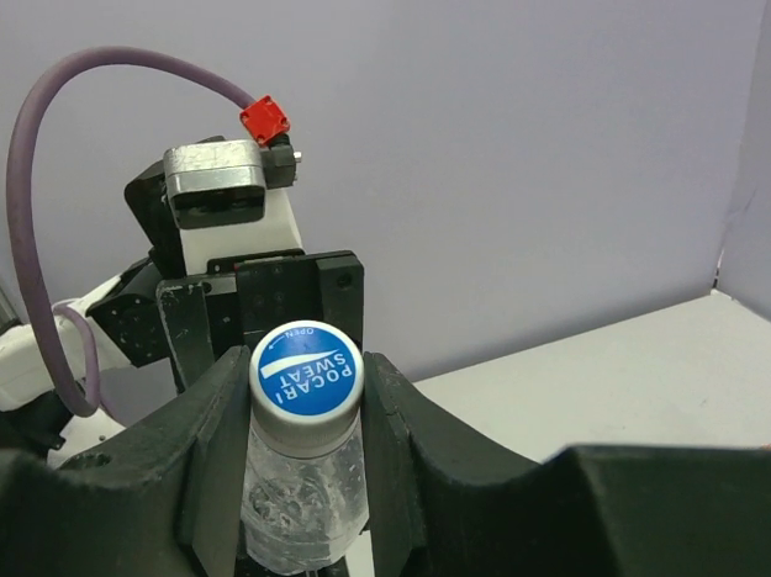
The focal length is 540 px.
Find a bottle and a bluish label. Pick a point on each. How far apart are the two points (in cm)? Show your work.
Bottle: at (304, 502), depth ~ 15.7 cm
Bluish label: at (307, 369), depth ~ 13.3 cm
Gap across the image ~ 4.3 cm
Depth gap = 15.7 - 13.3 = 2.4 cm
Distance = sqrt(gap across the image**2 + depth gap**2) = sqrt(4.3**2 + 2.4**2) = 4.9 cm
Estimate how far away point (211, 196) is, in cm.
22.9
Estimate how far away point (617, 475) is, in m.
0.033
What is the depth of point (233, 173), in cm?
22.7
